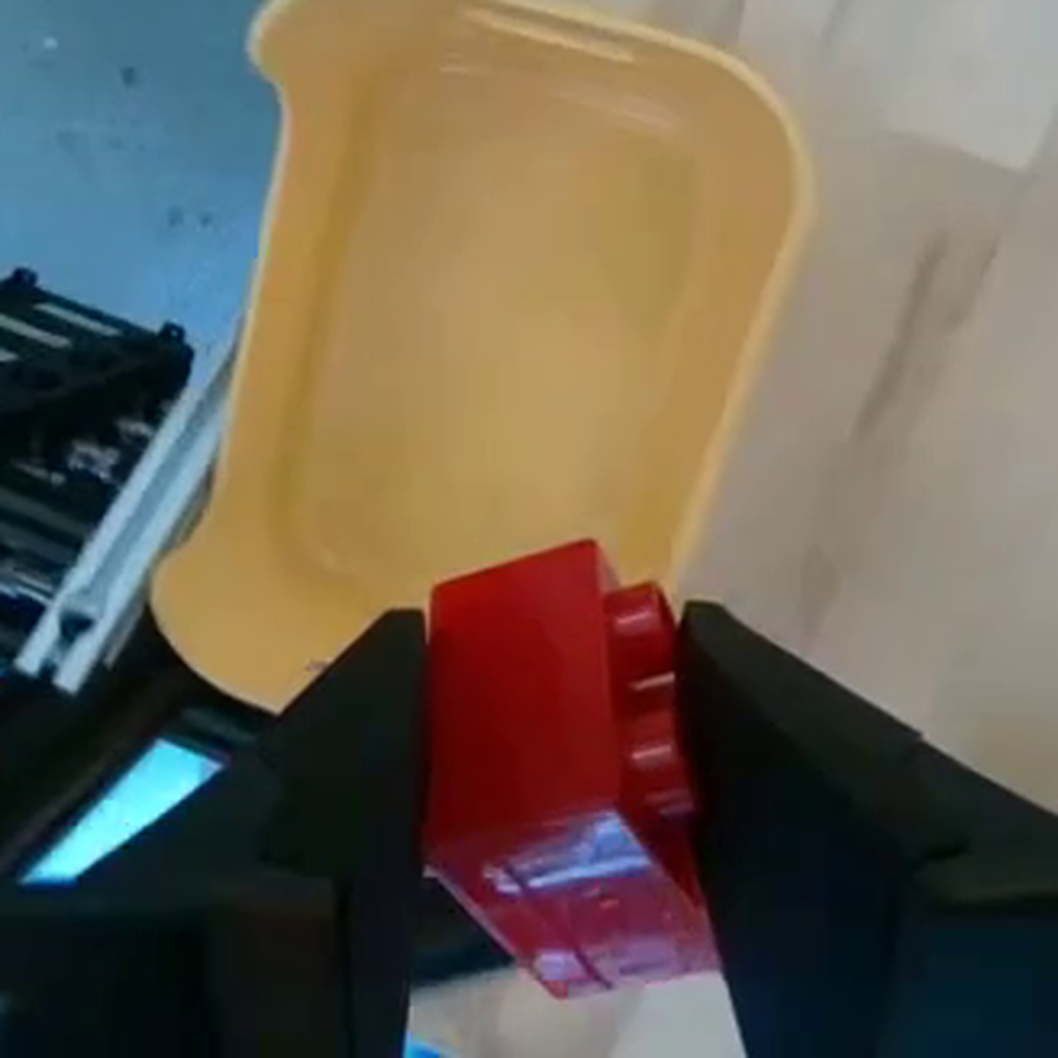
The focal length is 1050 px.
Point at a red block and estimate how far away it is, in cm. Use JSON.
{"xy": [546, 749], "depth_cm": 9.0}
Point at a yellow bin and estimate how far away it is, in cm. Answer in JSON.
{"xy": [498, 320], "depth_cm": 34.8}
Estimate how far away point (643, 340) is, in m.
0.34
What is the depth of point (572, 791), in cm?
8.7
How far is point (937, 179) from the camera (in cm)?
30.7
